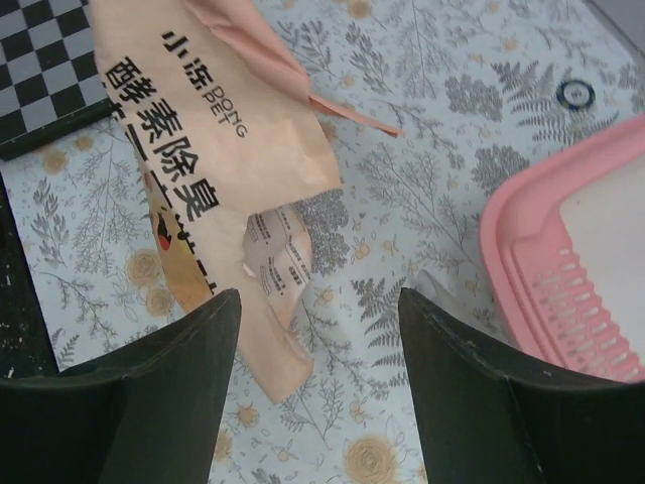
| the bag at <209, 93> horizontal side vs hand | Left. |
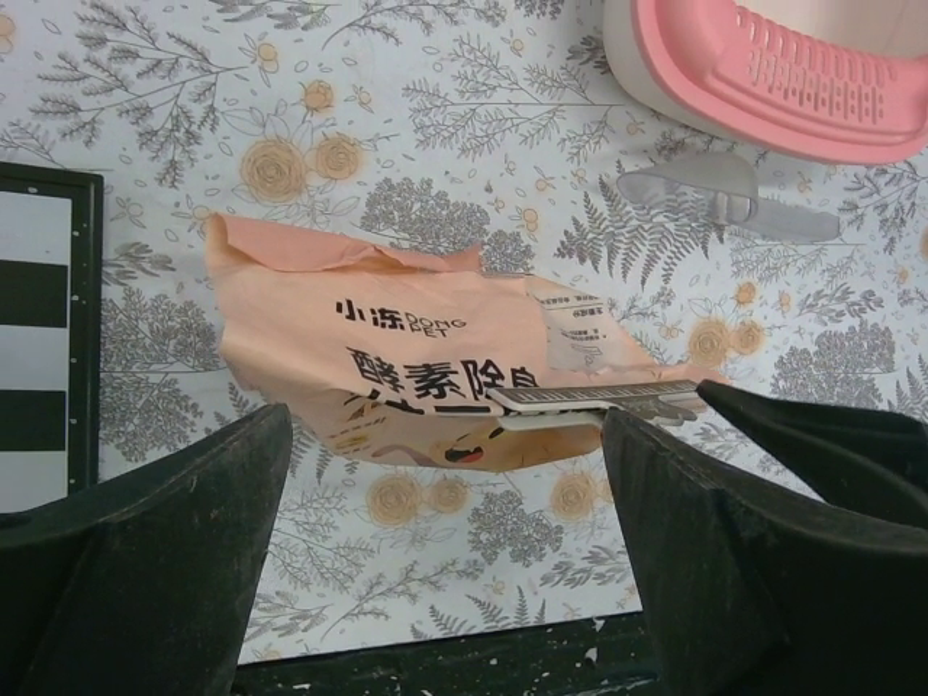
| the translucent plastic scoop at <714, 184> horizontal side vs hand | Right. |
